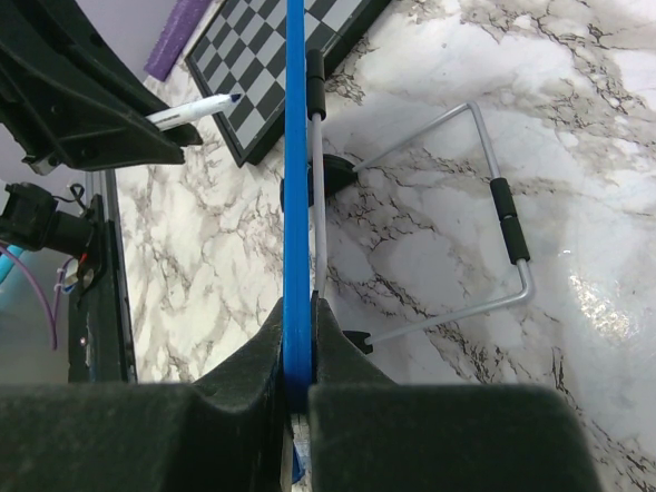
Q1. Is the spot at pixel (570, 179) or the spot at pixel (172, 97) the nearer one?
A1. The spot at pixel (570, 179).

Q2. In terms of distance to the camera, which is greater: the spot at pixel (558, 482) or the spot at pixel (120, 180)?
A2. The spot at pixel (120, 180).

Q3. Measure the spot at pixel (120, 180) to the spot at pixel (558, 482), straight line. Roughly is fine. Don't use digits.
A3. Eighty centimetres.

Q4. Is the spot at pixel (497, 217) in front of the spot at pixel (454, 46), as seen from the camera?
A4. Yes.

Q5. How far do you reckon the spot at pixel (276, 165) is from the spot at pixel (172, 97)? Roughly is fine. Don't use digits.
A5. Thirty-six centimetres.

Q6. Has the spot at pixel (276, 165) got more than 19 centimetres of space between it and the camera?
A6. Yes.

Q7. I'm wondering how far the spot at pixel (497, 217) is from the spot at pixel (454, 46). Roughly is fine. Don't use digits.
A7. Fifteen centimetres.

